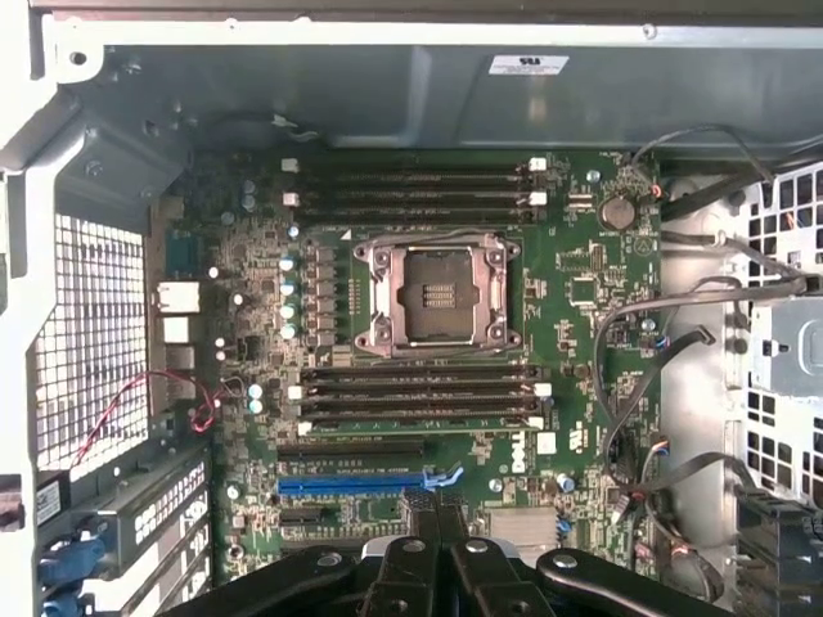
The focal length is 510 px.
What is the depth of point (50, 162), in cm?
17.8
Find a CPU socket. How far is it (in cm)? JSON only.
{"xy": [439, 286], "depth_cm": 31.5}
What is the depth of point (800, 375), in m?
0.24
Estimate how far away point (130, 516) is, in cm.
21.6
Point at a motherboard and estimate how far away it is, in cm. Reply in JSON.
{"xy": [404, 302], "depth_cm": 31.4}
